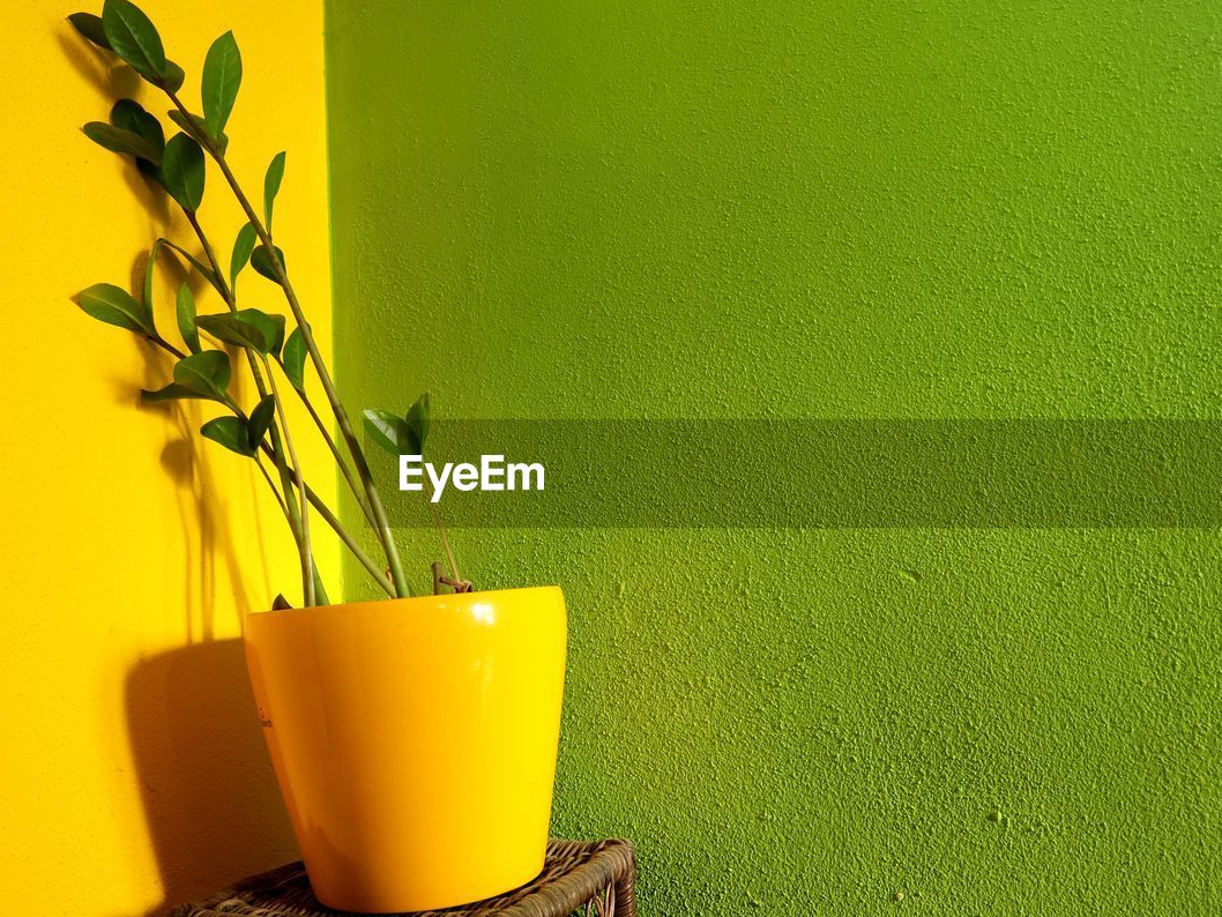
What depth does the camera see the yellow flower pot at (415,740) at? Round it.

77 centimeters

Guess how far the leafy branch at (232,322) is from the lens. Round it.

88 centimeters

What is the direct line distance between the yellow flower pot at (415,740) and the plant stem at (312,352)? Round it.

30 centimeters

Checking: how far is the plant stem at (312,352) from my camera right now? Round it.

90 centimeters

Is the potted plant or is the spot at (1016,223) the farther one from the camera?

the spot at (1016,223)

Camera-to-spot at (1124,558) range? Round it.

86 centimeters

From where this photo was taken, how far away is the spot at (866,638)? Round it.

91 centimeters

I'm wondering how far the potted plant at (321,671) is from the leafy branch at (232,322). Round it.

26 centimeters

